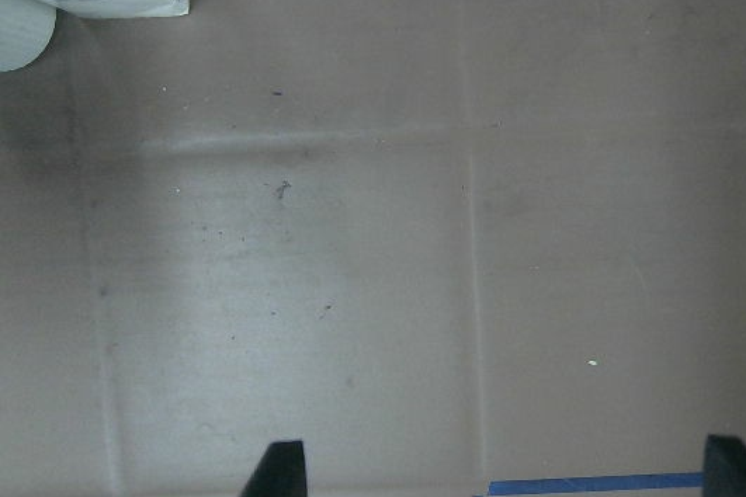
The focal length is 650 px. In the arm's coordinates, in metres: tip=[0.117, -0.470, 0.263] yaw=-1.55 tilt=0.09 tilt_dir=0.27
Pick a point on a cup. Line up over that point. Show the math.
Cup: pixel (18, 35)
Going straight down, the gripper lands at: (481, 296)
Error right in the image ~ -0.277 m
Error up in the image ~ 0.168 m
Image right, in the arm's axes = (cos(yaw), sin(yaw)) = (cos(-1.55), sin(-1.55)) = (0.021, -1.000)
Image up, in the arm's axes = (-sin(yaw), cos(yaw)) = (1.000, 0.021)
Move = error right * image right + error up * image up = -0.277 * (0.021, -1.000) + 0.168 * (1.000, 0.021) = (0.162, 0.281) m
Goal = tip + move = (0.117, -0.470) + (0.162, 0.281) = (0.279, -0.189) m
Distance to move = sqrt(0.162**2 + 0.281**2) = 0.324 m
Lined up already (within 0.02 m)? 0.324 >= 0.02, so no
